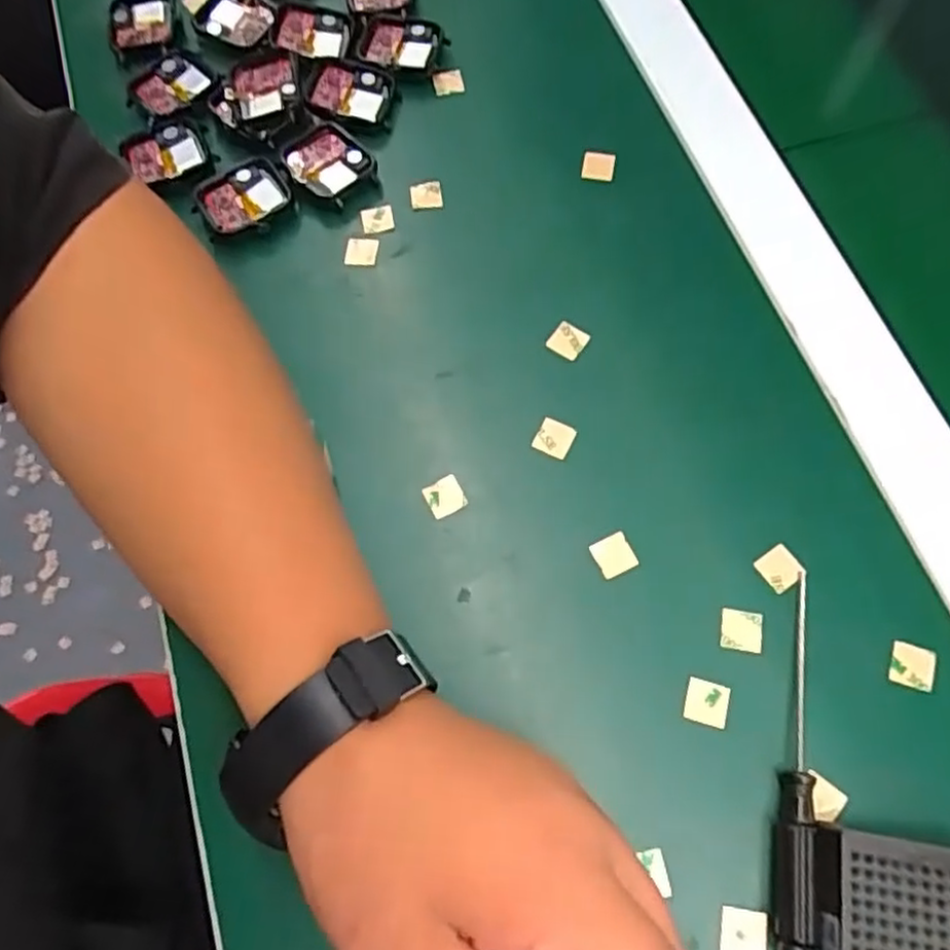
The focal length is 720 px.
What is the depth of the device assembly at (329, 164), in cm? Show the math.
Endpoints: (295, 140), (343, 205)
Actual size: about 4.1 cm
Size in the image = sqrt((343 - 295)^2 + (205 - 140)^2) = 81 px
Depth = focal length * actual size / size in the image = 720 * 4.1 / 81 = 36.4 cm
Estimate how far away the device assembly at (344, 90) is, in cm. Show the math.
Endpoints: (305, 96), (394, 95)
Actual size: about 4.6 cm
Size in the image = sqrt((394 - 305)^2 + (96 - 95)^2) = 89 px
Depth = focal length * actual size / size in the image = 720 * 4.6 / 89 = 37.2 cm
